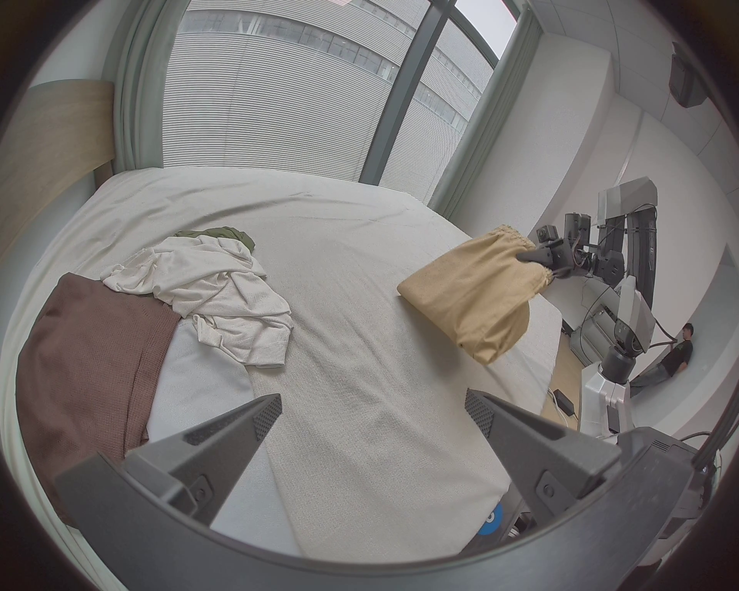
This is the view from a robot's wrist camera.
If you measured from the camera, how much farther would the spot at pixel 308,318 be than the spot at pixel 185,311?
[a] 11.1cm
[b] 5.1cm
a

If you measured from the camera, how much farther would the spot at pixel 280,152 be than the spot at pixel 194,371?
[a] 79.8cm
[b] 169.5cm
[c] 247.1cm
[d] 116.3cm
a

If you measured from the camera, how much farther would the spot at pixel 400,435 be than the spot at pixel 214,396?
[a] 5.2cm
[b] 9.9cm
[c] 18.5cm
a

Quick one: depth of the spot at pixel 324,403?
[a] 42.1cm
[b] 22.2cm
b

